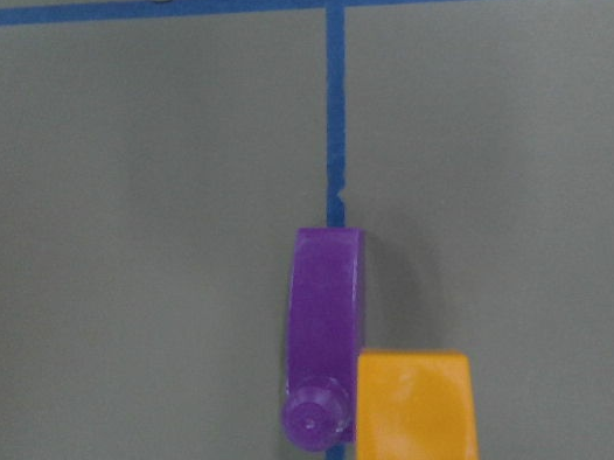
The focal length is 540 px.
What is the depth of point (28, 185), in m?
0.299
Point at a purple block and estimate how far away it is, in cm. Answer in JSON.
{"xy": [326, 307], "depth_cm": 23.7}
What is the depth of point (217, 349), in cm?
28.2
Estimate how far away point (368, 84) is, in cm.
27.9
